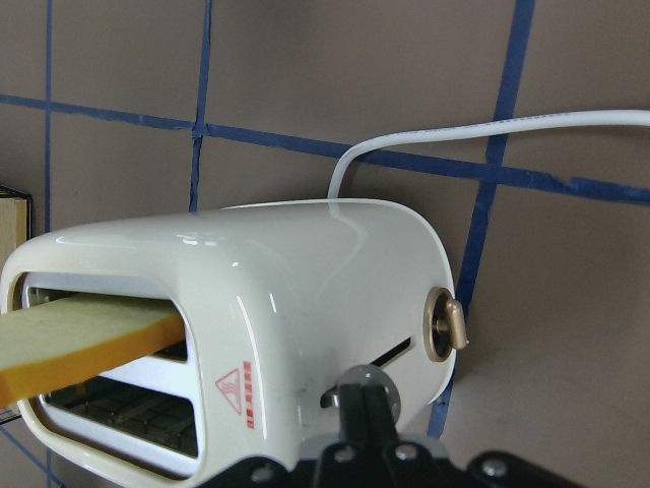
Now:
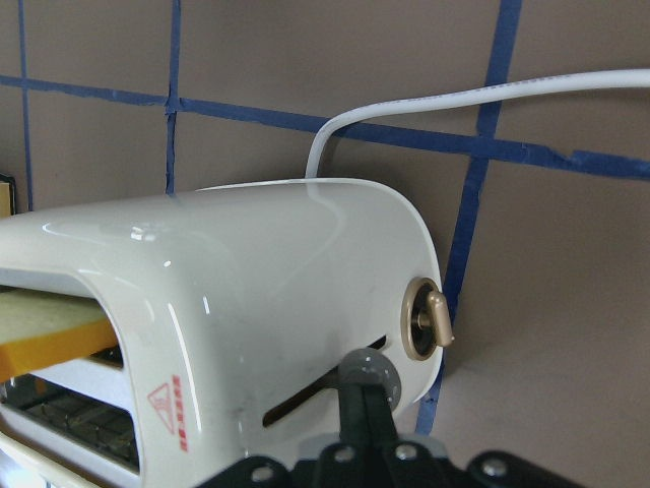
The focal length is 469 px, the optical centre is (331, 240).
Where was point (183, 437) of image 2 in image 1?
[250, 416]
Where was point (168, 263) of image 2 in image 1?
[235, 264]
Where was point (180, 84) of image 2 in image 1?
[207, 111]
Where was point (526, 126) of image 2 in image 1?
[530, 155]
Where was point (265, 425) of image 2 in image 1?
[322, 405]
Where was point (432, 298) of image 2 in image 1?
[449, 305]
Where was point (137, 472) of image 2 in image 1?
[194, 455]
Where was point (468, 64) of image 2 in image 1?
[479, 101]
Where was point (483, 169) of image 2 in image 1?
[492, 192]
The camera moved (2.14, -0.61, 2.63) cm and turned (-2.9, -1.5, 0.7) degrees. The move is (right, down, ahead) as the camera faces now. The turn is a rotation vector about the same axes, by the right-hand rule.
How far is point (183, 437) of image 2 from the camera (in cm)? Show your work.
Match in image 1: (250, 416)
Lens distortion: small
Corrected for the turn = (250, 416) rotated by (2.9, 1.5, -0.7) degrees = (266, 390)
Parallax in x = 266 - 183 = 83 px
Pixels from centre = 266 - 331 = -65 px
Depth = (focal length * move right - pixels from centre * move ahead) / parallax = (469 * 2.14 - (-65) * 2.63) / 83 = (1003.66 - (-170.95)) / 83 = 1174.61 / 83 = 14.2 cm
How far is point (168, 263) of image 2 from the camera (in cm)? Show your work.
Match in image 1: (235, 264)
Lens distortion: small
Corrected for the turn = (235, 264) rotated by (2.9, 1.5, -0.7) degrees = (248, 241)
Parallax in x = 248 - 168 = 80 px
Pixels from centre = 248 - 331 = -83 px
Depth = (focal length * move right - pixels from centre * move ahead) / parallax = (469 * 2.14 - (-83) * 2.63) / 80 = (1003.66 - (-218.29)) / 80 = 1221.95 / 80 = 15.3 cm
